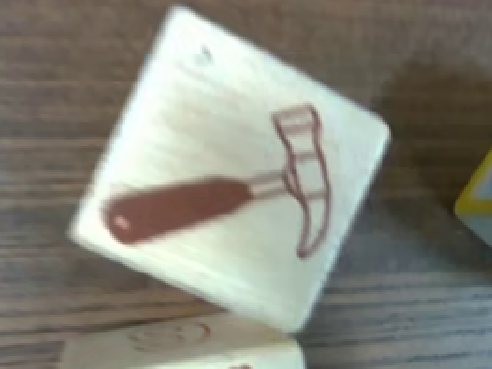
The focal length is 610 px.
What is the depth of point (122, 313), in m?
0.10
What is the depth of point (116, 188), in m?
0.07
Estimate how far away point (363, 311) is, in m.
0.11
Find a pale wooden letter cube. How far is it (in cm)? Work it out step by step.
Pixel: (246, 152)
Opposite edges: (120, 121), (348, 226)
Span in pixels = √((348 - 120)² + (226 - 121)²) = 251 px
Actual span ≈ 3.1 cm
Distance from the camera = focal length · actual span / span in pixels = 610 · 3.1 / 251 = 7.5 cm
